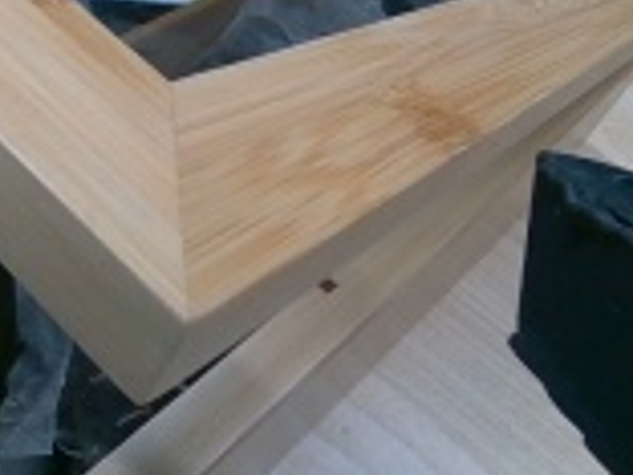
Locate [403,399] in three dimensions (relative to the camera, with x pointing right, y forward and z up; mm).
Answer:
(22, 245, -42)

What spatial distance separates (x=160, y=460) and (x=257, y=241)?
0.066 metres

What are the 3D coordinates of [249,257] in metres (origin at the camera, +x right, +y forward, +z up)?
(-0.006, 0.077, -0.002)

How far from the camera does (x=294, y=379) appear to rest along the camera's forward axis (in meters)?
0.151

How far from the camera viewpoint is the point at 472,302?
27.3 cm

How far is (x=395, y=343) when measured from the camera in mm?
250

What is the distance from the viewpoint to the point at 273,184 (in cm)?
8.6

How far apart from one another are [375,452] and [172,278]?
0.172 metres

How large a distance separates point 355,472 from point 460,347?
5.3cm

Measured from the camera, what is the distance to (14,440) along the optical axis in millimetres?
141

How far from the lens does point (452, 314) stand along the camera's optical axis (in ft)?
0.878

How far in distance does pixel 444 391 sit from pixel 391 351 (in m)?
0.017

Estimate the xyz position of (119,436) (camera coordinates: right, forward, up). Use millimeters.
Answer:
(-34, 153, -34)

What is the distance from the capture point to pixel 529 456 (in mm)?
248

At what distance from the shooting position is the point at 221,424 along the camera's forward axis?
0.141 m

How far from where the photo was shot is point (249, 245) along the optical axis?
0.257ft
